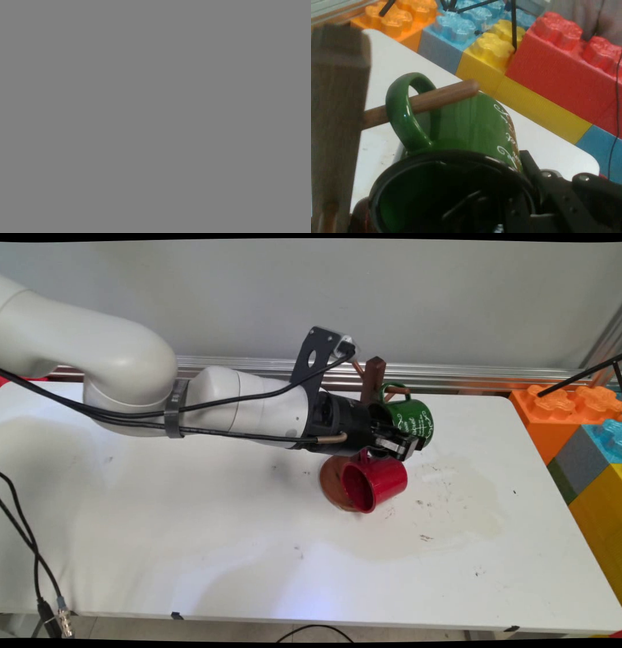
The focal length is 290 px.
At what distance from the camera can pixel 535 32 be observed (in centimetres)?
83.3

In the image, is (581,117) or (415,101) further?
(581,117)

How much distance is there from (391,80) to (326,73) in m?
0.480

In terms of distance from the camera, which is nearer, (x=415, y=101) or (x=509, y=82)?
(x=415, y=101)

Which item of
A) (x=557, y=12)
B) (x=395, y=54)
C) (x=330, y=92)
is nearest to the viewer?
(x=330, y=92)

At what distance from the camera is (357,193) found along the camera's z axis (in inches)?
16.07

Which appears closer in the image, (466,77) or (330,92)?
(330,92)

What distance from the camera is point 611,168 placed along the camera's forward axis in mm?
944

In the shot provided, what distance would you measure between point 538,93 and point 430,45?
38.3cm

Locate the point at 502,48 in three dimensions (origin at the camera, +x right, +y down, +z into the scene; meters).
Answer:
(0.115, -0.222, 0.961)

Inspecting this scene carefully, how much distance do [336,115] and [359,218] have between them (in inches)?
5.00

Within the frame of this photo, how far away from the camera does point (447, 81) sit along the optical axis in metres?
0.638

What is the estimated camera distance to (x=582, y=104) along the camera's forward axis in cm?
86.7

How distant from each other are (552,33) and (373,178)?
24.51 inches

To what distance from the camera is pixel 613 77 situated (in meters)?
0.797

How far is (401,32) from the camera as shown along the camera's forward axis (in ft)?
2.933

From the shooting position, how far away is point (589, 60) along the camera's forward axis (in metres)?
0.809

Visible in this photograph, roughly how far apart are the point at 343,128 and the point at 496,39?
0.901 metres

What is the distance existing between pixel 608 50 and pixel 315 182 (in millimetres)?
839

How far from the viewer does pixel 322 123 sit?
0.135 metres

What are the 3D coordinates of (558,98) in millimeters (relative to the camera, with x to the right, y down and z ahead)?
(275, -53, 886)

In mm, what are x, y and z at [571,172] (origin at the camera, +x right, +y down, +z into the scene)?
(199, 109, 566)

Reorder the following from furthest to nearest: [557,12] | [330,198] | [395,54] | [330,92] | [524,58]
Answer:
[557,12] > [524,58] > [395,54] > [330,198] > [330,92]
